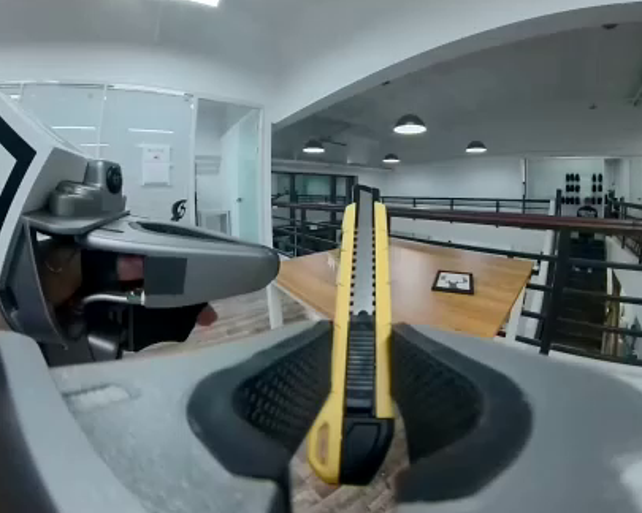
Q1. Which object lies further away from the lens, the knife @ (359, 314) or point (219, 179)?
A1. point (219, 179)

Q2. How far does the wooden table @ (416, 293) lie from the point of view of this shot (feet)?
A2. 3 ft

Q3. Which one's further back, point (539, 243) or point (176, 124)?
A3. point (539, 243)

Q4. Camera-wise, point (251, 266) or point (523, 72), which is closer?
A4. point (251, 266)

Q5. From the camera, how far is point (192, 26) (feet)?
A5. 7 ft

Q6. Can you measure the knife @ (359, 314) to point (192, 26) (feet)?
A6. 13 ft

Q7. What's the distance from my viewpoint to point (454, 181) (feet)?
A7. 19 ft

